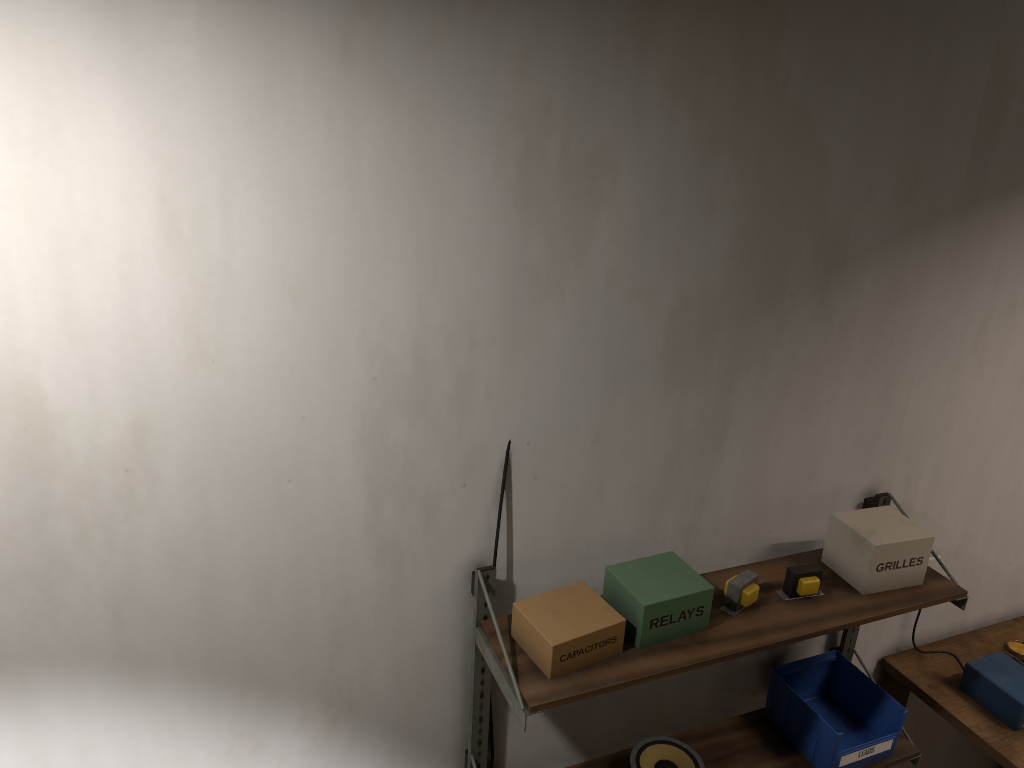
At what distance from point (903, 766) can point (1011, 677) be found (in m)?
0.505

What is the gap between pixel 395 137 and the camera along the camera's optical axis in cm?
94.3

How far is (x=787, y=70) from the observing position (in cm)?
112.1

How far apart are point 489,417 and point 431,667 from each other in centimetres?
43.5

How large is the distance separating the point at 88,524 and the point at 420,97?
0.670 meters

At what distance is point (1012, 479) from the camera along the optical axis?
1681mm

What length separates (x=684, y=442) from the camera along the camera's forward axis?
4.219 ft

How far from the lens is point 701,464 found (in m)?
1.317

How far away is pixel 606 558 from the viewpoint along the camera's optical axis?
51.44 inches

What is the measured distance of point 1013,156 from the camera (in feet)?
4.440

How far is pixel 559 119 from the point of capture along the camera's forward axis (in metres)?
1.015

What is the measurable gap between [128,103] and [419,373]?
0.467 m

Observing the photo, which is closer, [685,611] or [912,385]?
[685,611]

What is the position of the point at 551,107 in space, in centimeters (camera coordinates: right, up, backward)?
(5.2, 36.1, -100.5)

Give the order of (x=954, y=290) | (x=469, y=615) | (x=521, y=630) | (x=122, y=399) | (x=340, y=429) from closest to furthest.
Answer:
(x=122, y=399) < (x=340, y=429) < (x=521, y=630) < (x=469, y=615) < (x=954, y=290)

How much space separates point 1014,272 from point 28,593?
1699 mm

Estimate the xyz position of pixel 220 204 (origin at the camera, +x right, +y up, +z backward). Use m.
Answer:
(-0.338, 0.208, -0.893)

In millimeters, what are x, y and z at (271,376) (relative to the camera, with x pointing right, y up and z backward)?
(-307, 10, -984)

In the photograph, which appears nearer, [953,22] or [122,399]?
[122,399]

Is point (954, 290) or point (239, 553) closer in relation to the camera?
point (239, 553)

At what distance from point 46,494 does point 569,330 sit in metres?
0.709

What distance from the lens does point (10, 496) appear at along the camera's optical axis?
2.996ft

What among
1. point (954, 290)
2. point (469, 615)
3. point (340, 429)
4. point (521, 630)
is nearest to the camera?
point (340, 429)
